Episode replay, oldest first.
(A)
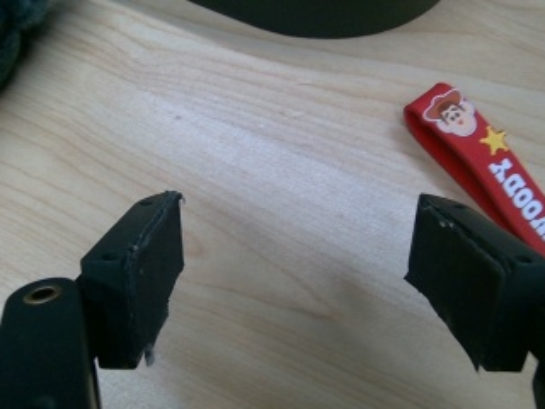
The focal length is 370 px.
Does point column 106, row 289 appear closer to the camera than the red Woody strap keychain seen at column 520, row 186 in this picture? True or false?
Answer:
true
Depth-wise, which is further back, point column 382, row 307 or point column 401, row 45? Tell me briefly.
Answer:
Farther: point column 401, row 45
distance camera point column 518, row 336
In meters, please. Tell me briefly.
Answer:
Somewhere near 0.069 meters.
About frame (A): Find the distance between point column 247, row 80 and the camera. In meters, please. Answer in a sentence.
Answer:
I'd say 0.148 meters.
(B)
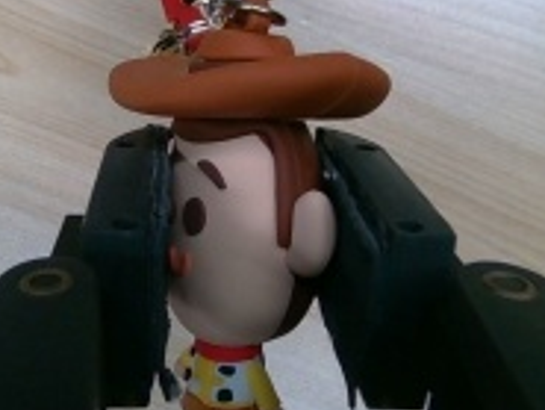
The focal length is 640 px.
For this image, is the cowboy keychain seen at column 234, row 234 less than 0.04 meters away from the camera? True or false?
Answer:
false
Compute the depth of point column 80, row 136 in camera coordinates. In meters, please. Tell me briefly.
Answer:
Close to 0.199 meters.
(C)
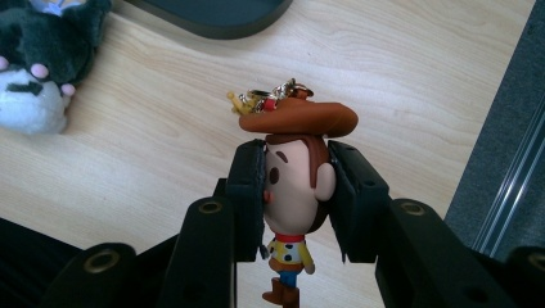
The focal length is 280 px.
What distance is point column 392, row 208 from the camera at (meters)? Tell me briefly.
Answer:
Close to 0.072 meters.
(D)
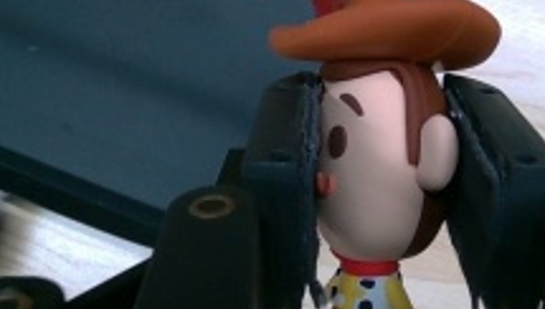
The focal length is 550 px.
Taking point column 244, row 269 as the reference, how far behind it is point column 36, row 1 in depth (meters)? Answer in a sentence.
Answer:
It's 0.204 meters deeper.
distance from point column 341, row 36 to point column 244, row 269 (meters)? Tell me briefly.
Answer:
roughly 0.043 meters
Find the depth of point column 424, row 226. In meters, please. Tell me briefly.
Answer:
0.092 meters, roughly.
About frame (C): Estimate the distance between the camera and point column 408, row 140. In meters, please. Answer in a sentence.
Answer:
Its depth is about 0.278 meters.
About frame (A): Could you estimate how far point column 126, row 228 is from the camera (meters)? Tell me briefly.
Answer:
Maybe 0.077 meters.
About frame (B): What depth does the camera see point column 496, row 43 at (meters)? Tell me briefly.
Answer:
About 0.215 meters from the camera.
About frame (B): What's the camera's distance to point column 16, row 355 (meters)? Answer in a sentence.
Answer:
The camera is 0.059 meters from point column 16, row 355.
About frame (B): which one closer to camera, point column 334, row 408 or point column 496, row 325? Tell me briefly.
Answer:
Looks like point column 496, row 325.
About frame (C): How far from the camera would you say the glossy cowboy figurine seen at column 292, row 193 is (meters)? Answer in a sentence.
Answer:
The glossy cowboy figurine seen at column 292, row 193 sits about 0.091 meters away.
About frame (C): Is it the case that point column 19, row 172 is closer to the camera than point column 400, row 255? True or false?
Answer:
false
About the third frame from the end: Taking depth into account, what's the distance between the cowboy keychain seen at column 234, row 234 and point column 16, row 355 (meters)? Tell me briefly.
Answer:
About 0.038 meters apart.
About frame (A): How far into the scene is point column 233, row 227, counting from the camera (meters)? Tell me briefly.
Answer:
Maybe 0.129 meters.
